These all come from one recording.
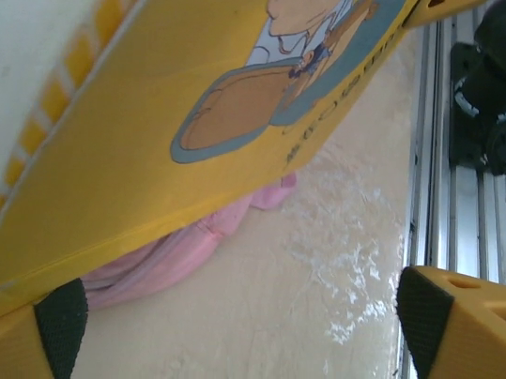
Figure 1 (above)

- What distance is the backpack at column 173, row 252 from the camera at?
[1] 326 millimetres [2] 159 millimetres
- 1
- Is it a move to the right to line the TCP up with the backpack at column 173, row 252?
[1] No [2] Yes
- 1
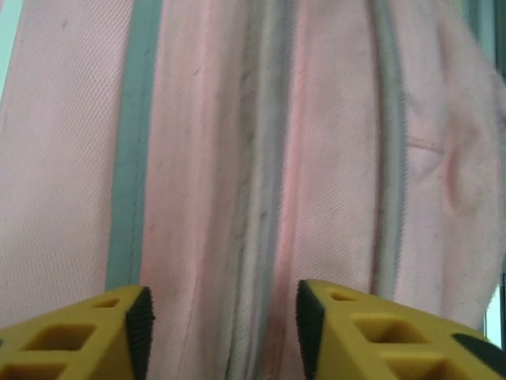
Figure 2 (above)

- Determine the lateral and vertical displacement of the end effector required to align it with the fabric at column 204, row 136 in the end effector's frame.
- left: 10 millimetres and up: 15 millimetres
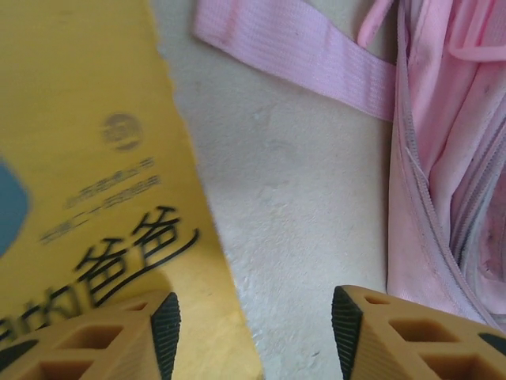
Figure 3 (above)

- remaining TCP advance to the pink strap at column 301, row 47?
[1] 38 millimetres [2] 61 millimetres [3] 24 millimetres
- 2
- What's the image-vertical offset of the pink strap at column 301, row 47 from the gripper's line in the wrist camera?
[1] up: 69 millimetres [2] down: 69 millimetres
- 1
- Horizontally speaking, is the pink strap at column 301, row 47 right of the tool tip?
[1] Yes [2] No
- 1
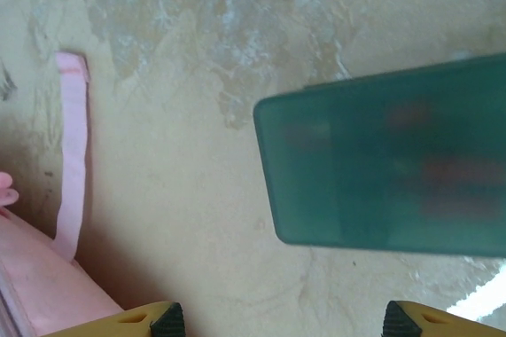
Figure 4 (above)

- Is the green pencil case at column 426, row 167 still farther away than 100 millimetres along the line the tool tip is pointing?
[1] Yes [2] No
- 2
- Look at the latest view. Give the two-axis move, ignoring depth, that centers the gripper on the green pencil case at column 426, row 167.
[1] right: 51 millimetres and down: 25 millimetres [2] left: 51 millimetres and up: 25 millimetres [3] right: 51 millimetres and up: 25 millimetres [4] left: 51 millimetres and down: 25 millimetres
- 3
